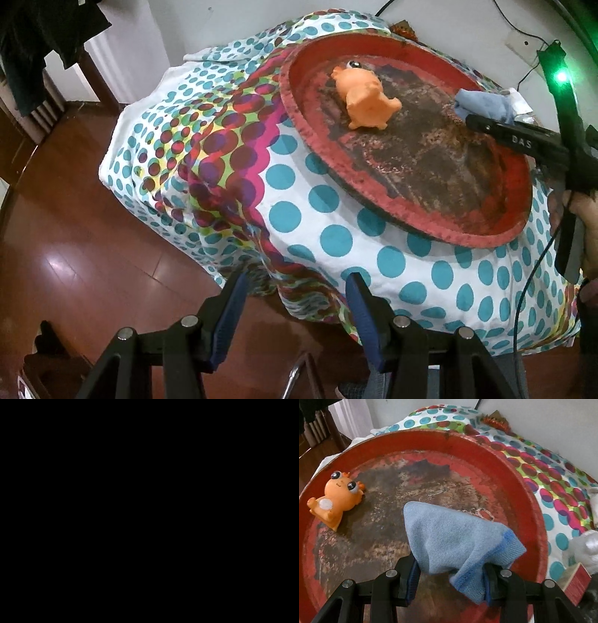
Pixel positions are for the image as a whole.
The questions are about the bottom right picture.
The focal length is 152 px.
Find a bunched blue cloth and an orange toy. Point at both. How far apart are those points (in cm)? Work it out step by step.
Bunched blue cloth: at (456, 533), depth ~ 9.7 cm
Orange toy: at (335, 499), depth ~ 14.5 cm
Difference in the image plane ~ 14.3 cm
Depth difference = 14.5 - 9.7 = 4.8 cm
Straight-line distance = sqrt(difference in the image plane**2 + depth difference**2) = sqrt(14.3**2 + 4.8**2) = 15.1 cm
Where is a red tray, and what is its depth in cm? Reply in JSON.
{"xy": [520, 476], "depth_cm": 15.5}
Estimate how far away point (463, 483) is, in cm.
19.8
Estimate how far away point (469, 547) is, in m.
0.092
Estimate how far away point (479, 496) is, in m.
0.186
